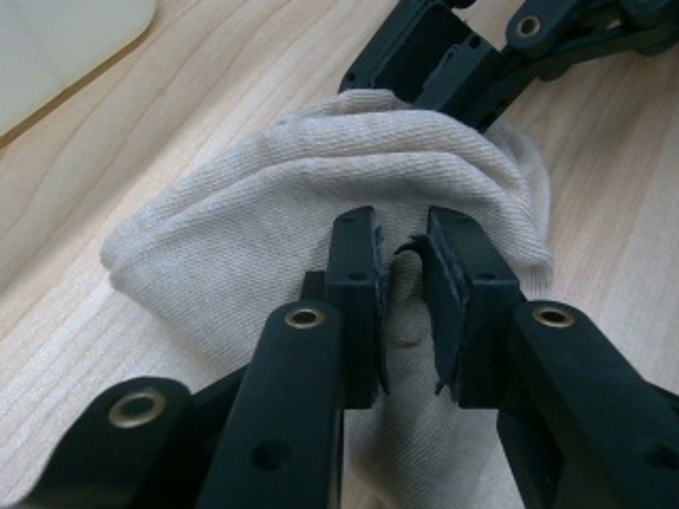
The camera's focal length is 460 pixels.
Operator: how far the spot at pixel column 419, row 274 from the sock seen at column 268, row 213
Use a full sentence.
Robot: The distance from the spot at pixel column 419, row 274 to the sock seen at column 268, row 213 is 1.4 in.
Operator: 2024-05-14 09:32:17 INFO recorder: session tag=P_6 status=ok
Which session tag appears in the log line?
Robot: The session tag is P_6.
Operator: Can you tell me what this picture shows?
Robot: Black robot gripper jaws are positioned over a bunched beige knitted fabric item on a light wood surface, with part of another black gripper at the top.
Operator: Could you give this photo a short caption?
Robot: Robot grippers and beige knitted fabric
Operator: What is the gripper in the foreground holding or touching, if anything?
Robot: Possibly the beige knitted fabric
